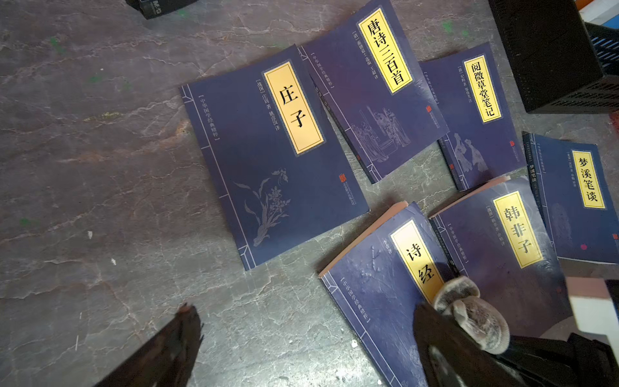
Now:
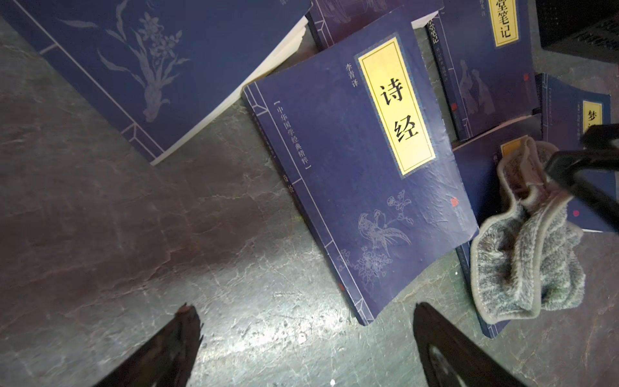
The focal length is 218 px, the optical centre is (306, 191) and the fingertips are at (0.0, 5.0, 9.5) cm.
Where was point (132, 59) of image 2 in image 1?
[259, 208]
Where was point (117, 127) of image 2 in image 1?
[237, 245]
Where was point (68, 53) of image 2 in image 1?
[231, 199]
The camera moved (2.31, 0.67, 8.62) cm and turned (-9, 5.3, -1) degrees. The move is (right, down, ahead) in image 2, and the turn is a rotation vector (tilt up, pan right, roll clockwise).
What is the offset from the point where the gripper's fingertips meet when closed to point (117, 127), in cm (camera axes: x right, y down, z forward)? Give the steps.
Match in image 1: (237, 245)
Lens distortion: small
Corrected for the turn = (237, 245) rotated by (9, -5.3, 1) degrees = (216, 210)
Parallax in x = 216 - 117 = 99 px
Pixels from centre = 216 - 306 = -90 px
Depth = (focal length * move right - pixels from centre * move ahead) / parallax = (218 * 2.31 - (-90) * 8.62) / 99 = (503.58 - (-775.8)) / 99 = 1279.38 / 99 = 12.9 cm
Right of the camera ~ -11.3 cm
Down from the camera ~ -3.6 cm
From the fingertips = (right, down, depth) - fingertips = (-11.3, -3.6, 12.9) - (0.0, 5.0, 9.5) = (-11.3, -8.6, 3.4) cm
Between the fingers? no
